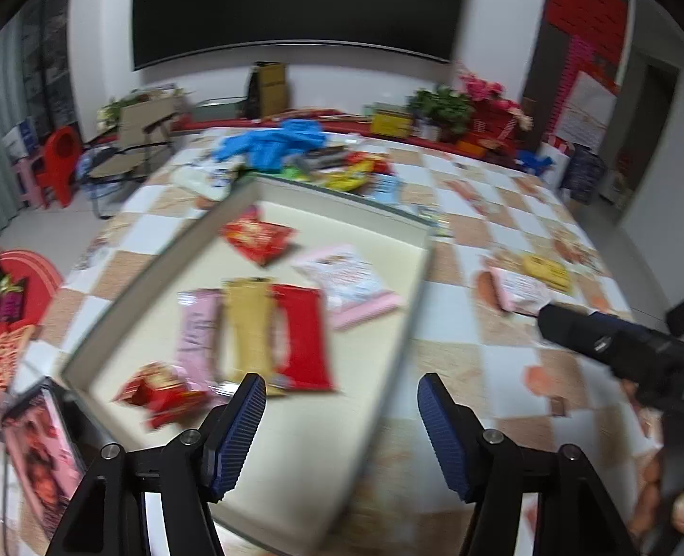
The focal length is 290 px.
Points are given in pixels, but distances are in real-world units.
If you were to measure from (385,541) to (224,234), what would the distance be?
0.28 meters

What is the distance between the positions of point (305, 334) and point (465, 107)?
4.598 ft

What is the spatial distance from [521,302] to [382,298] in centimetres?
13.8

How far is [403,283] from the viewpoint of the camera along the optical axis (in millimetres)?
258

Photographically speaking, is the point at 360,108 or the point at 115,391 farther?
the point at 360,108

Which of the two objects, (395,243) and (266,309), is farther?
(395,243)

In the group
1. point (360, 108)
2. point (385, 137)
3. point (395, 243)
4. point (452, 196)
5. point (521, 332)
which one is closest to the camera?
point (521, 332)

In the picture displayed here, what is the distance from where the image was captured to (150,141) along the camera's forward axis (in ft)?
3.73

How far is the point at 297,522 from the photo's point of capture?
0.401 feet

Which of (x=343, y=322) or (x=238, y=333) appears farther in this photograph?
(x=343, y=322)

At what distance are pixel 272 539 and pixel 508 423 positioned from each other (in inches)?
7.11

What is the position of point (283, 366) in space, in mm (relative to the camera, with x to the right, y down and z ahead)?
(-37, 55, 176)

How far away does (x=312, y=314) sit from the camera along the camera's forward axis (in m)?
0.20

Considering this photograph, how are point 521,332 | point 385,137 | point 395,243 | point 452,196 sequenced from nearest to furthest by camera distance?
point 521,332
point 395,243
point 452,196
point 385,137

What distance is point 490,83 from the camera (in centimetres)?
112.7

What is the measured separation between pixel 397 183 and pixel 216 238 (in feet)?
0.79

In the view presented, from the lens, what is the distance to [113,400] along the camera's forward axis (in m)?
0.15

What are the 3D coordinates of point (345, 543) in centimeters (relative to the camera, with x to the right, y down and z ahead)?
(0.2, 15.0, 11.5)

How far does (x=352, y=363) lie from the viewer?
0.20 meters

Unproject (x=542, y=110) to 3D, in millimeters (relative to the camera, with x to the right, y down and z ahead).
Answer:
(1115, -977, 1154)

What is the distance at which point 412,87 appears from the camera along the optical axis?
1296 millimetres

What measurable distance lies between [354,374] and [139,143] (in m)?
1.73

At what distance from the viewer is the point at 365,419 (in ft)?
0.56
